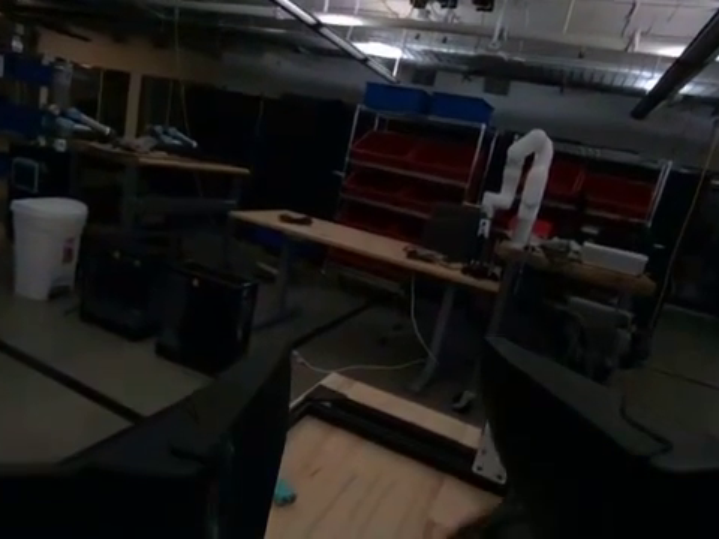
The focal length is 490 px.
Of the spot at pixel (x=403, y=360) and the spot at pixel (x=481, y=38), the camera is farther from the spot at pixel (x=481, y=38).
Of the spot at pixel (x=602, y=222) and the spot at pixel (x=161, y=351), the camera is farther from the spot at pixel (x=602, y=222).
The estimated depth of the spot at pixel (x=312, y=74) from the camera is 4.90 meters.
